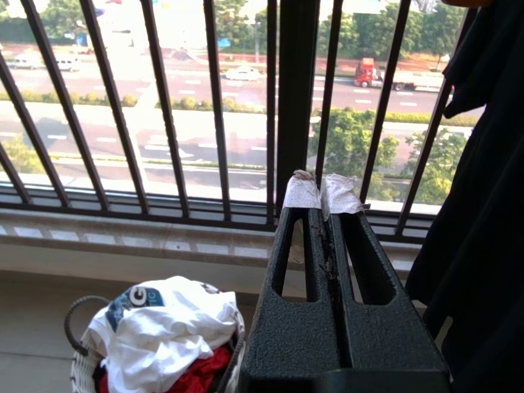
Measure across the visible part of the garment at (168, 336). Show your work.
Physical size ≈ 22.0 cm
Opposite edges: (152, 281), (181, 375)
Size in pixels = √((181 - 152)² + (375 - 281)²) = 98 px
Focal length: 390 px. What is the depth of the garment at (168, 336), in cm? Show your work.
Distance = focal length · physical size / size in pixels = 390 · 22.0 / 98 = 87.6 cm
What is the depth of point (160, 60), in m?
0.884
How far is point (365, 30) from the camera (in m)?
0.811
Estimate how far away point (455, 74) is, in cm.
52.8
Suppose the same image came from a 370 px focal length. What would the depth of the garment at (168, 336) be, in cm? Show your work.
Distance = focal length · physical size / size in pixels = 370 · 22.0 / 98 = 83.1 cm
